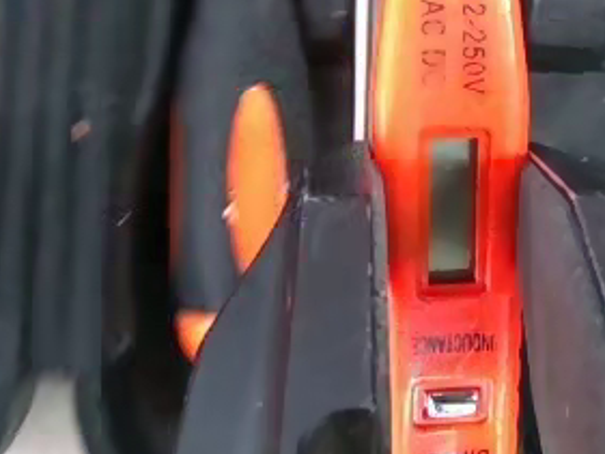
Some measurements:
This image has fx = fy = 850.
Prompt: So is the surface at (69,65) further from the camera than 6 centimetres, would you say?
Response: yes

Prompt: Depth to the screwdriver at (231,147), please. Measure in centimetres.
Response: Close to 12.9 centimetres.

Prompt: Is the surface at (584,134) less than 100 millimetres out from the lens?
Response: no

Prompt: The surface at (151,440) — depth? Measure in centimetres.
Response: Around 13.3 centimetres.

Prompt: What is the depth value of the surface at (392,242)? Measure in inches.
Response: I'd say 3.8 inches.

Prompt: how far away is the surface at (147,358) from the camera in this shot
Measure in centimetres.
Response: It's roughly 13.4 centimetres from the lens.

